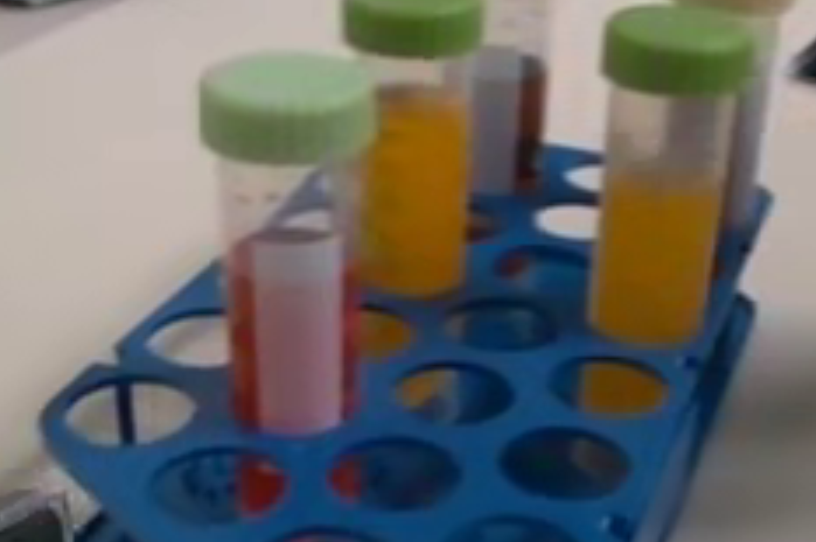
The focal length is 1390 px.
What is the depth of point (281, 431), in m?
0.30
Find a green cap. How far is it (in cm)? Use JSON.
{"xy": [271, 106], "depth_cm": 25.7}
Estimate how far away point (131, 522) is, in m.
0.27
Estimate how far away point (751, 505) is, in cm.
35.4
